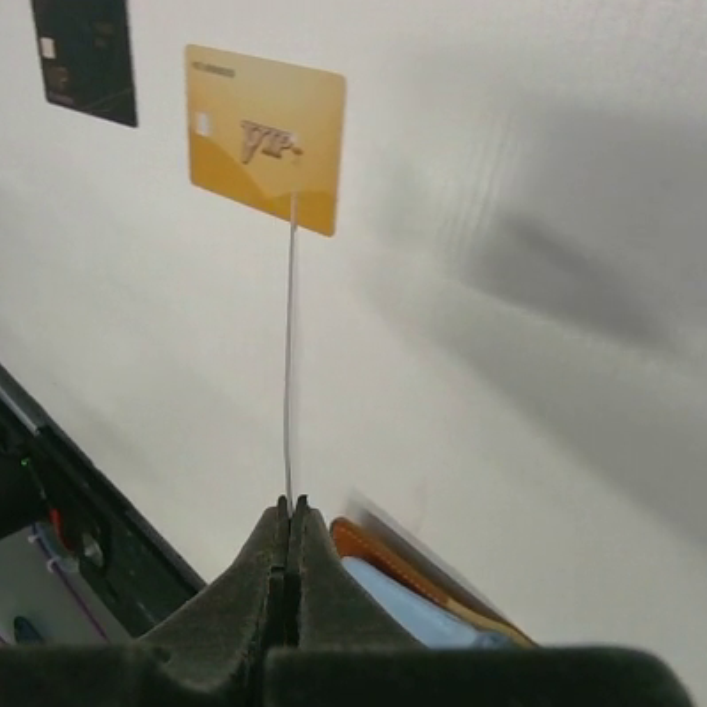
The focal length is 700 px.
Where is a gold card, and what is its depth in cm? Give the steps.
Location: (266, 117)
Edges: (255, 207), (267, 61)
Span in pixels = sqrt((267 - 255)^2 + (207 - 61)^2) = 146 px
Physical span: about 5.3 cm
Depth = focal length * physical span / span in pixels = 700 * 5.3 / 146 = 25.4 cm
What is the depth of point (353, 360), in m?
0.270
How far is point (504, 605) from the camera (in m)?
0.261
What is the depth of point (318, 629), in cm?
8.0
